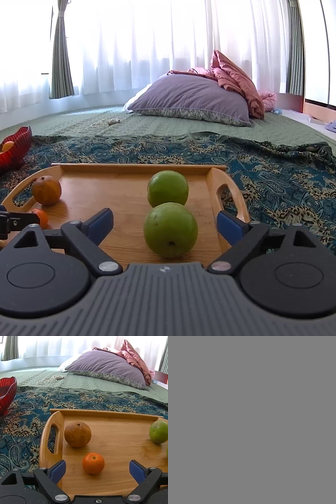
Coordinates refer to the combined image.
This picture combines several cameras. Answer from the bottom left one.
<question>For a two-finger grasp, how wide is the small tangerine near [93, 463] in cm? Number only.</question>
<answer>3.5</answer>
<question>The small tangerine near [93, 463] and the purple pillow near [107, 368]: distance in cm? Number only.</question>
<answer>88.1</answer>
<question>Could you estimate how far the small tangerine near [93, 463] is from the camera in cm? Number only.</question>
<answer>18.2</answer>
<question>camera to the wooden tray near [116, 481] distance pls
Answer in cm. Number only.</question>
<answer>18.9</answer>
